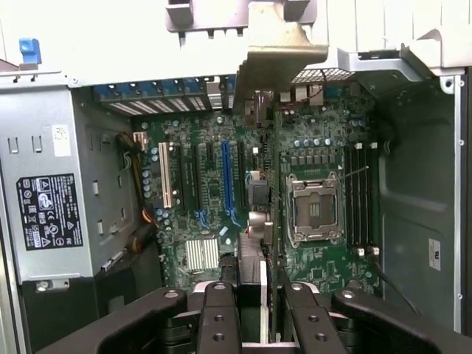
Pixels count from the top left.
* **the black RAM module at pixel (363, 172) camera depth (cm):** 39.3
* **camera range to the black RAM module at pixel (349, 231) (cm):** 40.0
